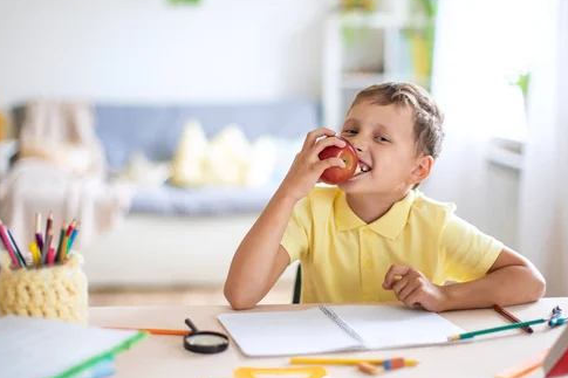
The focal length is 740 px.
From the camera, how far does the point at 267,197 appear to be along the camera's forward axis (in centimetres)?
396

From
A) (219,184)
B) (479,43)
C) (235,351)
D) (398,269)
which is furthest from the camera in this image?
(219,184)

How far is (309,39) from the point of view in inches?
192

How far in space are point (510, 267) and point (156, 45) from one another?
380cm

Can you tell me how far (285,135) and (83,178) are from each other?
1.26 meters

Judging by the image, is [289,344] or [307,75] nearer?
[289,344]

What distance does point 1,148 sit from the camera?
4.05 m

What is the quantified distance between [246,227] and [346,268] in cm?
249

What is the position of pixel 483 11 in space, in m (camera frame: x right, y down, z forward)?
(0.92, -0.82, 3.39)

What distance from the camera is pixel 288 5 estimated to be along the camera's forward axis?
4.83 metres

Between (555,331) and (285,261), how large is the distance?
0.51 meters

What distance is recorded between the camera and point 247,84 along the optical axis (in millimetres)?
4866

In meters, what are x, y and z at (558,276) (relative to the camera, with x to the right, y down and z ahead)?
(1.02, 0.33, 2.74)

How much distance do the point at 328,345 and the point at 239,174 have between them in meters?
3.17

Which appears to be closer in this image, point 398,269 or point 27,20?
point 398,269

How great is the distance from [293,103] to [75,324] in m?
3.83

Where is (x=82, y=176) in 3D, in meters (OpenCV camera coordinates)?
(-1.12, -0.07, 4.17)

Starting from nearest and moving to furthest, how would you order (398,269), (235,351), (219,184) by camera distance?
(235,351) < (398,269) < (219,184)

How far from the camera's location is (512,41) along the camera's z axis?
3.44 m

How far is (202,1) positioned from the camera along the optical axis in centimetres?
478

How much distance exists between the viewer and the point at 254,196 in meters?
3.97

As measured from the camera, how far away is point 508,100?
3614 mm

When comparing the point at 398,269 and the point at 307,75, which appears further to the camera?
the point at 307,75
